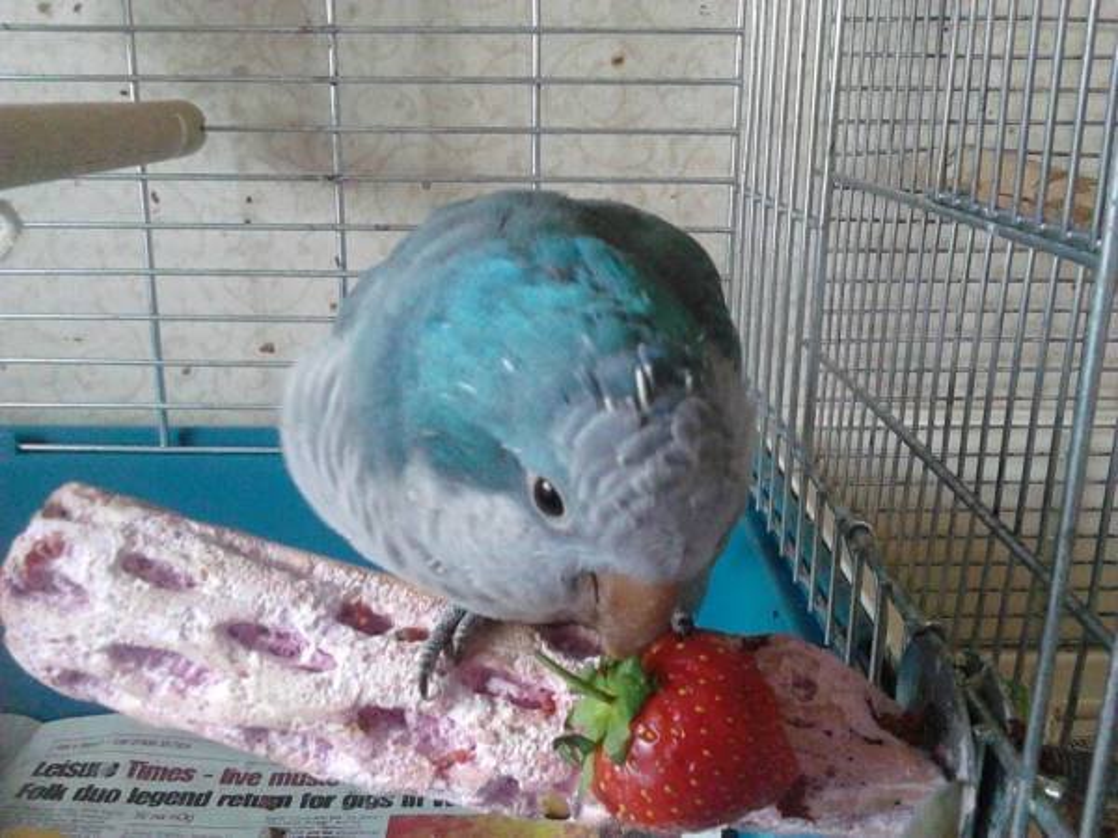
Test: the blue quaker parrot width greater than 0.1 m?

Nope.

Estimate the real-world distance between the blue quaker parrot at (x=531, y=419) and the red strawberry at (x=681, y=734). I need it in metres.

0.065 m.

i wonder if the red strawberry is wider than 0.02 m

Yep.

please estimate depth for the blue quaker parrot
I need it in metres.

0.254 m.

